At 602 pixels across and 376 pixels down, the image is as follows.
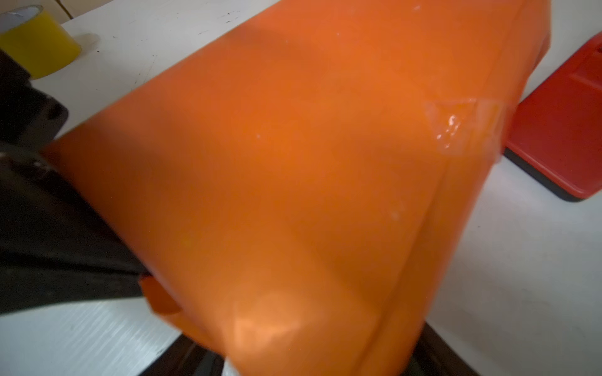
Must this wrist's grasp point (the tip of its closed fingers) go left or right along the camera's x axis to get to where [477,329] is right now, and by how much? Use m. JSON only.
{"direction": "right", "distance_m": 0.079}

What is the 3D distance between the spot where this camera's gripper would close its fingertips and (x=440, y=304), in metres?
0.068

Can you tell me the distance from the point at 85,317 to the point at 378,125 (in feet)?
0.593

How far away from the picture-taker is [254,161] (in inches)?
2.53

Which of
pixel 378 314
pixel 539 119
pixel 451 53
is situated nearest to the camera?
pixel 378 314

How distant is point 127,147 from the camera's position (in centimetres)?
7.8

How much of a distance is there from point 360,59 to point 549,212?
138 mm

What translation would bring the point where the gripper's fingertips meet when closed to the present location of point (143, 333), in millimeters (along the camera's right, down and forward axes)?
(-86, 24, 16)

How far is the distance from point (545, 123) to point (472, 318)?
0.114 meters

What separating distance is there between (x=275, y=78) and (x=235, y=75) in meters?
0.017

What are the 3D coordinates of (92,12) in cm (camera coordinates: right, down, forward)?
(-40.3, -29.8, 39.3)

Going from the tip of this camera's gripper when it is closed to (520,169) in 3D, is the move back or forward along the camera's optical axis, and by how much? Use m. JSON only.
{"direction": "forward", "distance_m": 0.042}

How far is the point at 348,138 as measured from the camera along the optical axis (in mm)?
65

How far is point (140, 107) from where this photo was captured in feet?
0.271

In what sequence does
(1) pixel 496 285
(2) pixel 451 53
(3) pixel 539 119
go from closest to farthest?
(2) pixel 451 53 < (1) pixel 496 285 < (3) pixel 539 119

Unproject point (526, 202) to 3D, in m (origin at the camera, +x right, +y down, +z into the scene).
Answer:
(0.130, 0.011, 0.125)

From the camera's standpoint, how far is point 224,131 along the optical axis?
7.0cm

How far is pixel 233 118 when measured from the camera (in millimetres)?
72

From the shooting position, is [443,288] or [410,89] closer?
[410,89]

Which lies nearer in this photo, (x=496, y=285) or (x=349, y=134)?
(x=349, y=134)

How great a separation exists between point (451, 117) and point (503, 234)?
93 mm

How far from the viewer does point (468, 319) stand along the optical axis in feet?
0.327

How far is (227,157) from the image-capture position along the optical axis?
0.215ft

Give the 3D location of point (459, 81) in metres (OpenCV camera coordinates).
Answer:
(0.052, -0.032, 0.071)

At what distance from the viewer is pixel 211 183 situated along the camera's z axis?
2.53 inches

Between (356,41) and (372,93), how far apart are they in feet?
0.097
